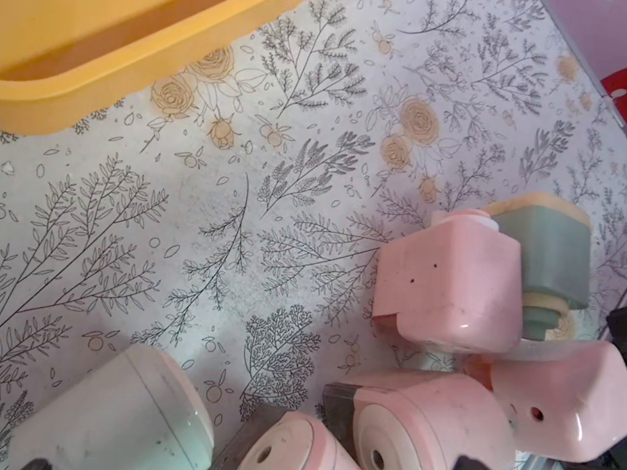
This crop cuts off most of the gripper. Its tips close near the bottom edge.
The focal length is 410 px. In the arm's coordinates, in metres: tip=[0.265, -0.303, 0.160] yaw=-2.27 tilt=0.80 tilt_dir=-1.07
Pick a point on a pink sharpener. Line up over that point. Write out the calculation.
Pink sharpener: at (448, 270)
Spot straight below the gripper: (205, 427)
Gap right in the picture ≈ 0.135 m
Gap up in the picture ≈ 0.064 m
Picture right, in the arm's axes = (cos(yaw), sin(yaw)) = (cos(-2.27), sin(-2.27)) = (-0.644, -0.765)
Picture up, in the arm's axes = (-sin(yaw), cos(yaw)) = (0.765, -0.644)
Move = gap right × picture right + gap up × picture up = 0.135 × (-0.644, -0.765) + 0.064 × (0.765, -0.644) = (-0.038, -0.144) m
Target = tip + move = (0.265, -0.303) + (-0.038, -0.144) = (0.227, -0.447) m
Distance to move = √((-0.038)² + (-0.144)²) = 0.149 m
Lined up before the move (within 0.02 m)? 0.149 ≥ 0.02, so no
